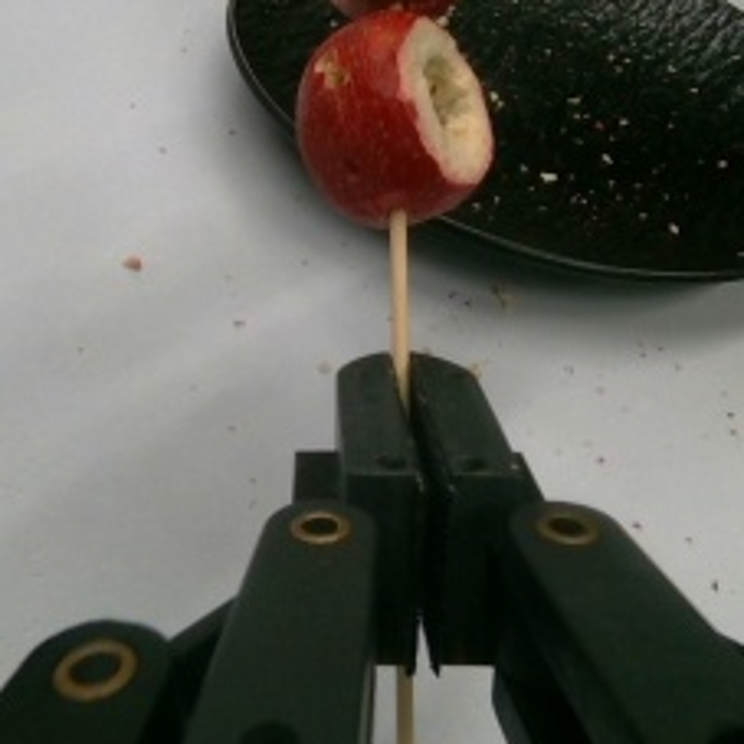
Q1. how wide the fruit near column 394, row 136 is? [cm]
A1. approx. 2.4 cm

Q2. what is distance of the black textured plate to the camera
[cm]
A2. approx. 22.3 cm

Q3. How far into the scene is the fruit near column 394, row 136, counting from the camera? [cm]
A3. approx. 8.2 cm

